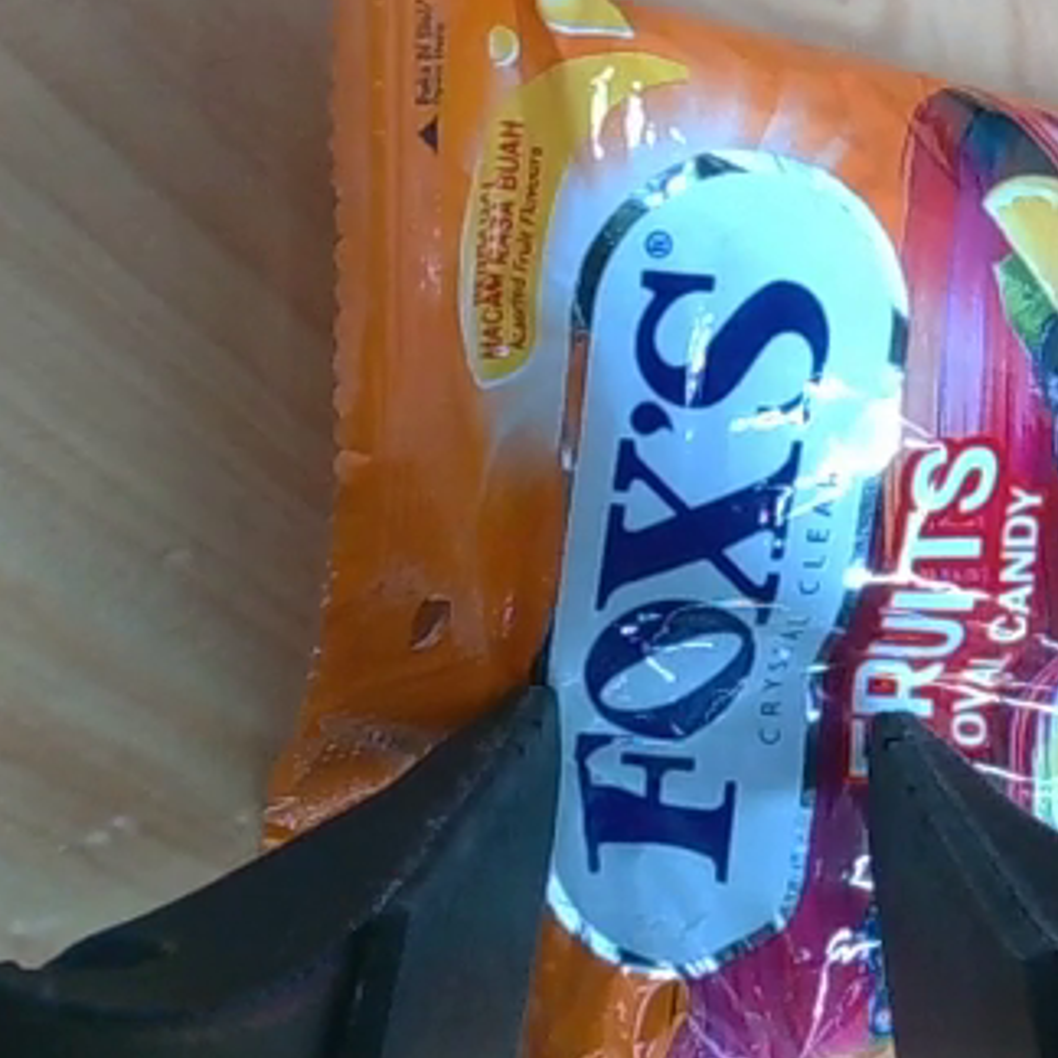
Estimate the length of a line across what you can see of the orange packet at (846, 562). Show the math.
Actual size ≈ 11.3 cm
Edge pixels: (811, 1057), (881, 70)
Apparent size = √((881 - 811)² + (1057 - 70)²) = 989 px
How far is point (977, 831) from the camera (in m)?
0.101
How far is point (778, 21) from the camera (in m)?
0.147
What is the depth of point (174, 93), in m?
0.112
